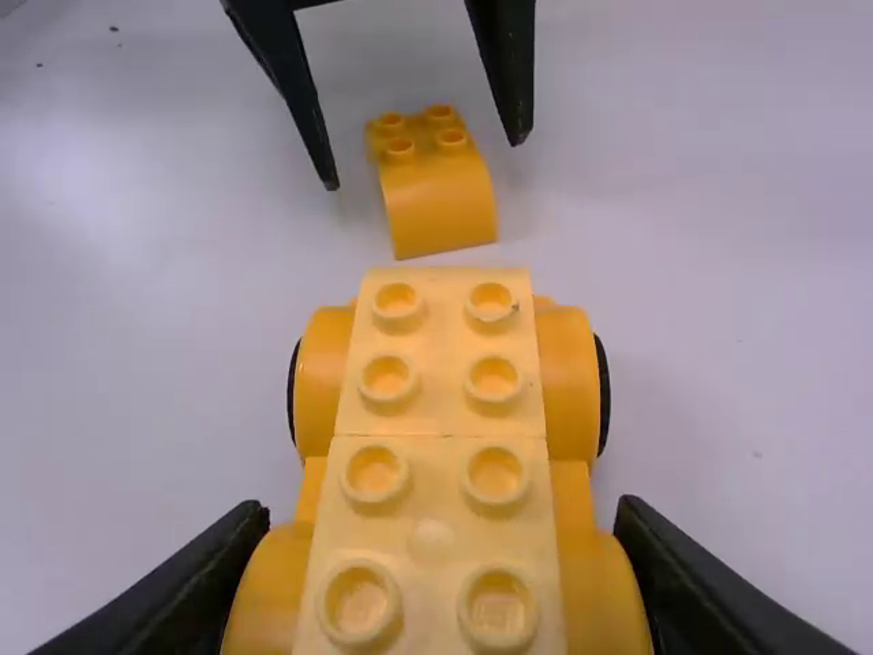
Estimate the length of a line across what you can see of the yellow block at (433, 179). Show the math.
True size ≈ 3.2 cm
Opposite edges: (382, 192), (486, 166)
Size in pixels = √((486 - 382)² + (192 - 166)²) = 107 px
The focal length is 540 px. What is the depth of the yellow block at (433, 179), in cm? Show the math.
Depth = focal length · true size / size in pixels = 540 · 3.2 / 107 = 16.1 cm
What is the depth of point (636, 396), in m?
0.127
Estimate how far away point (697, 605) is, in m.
0.063
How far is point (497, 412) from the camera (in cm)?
8.0
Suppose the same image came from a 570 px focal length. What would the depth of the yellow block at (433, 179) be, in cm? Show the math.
Depth = focal length · true size / size in pixels = 570 · 3.2 / 107 = 17.0 cm
